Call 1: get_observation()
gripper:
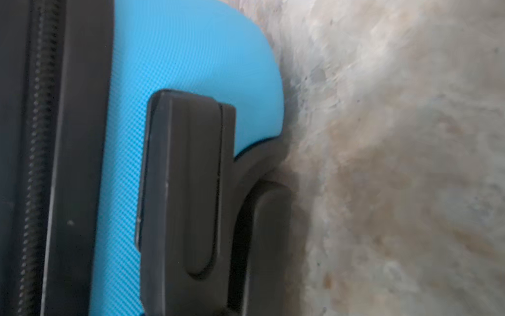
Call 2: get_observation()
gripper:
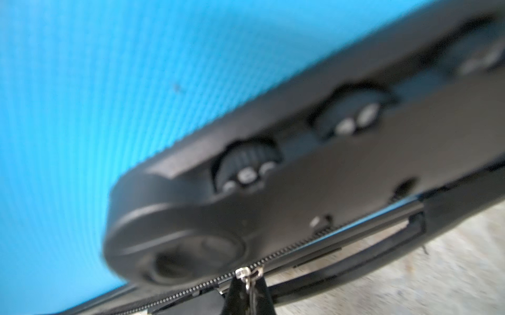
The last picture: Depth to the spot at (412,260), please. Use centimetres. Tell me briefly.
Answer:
About 12.9 cm.
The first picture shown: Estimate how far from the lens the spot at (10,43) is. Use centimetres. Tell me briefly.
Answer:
Roughly 6.0 cm.
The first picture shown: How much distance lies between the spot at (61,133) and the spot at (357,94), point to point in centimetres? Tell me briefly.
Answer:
Roughly 10.4 cm.
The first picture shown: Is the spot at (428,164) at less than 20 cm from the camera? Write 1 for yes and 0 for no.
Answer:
1
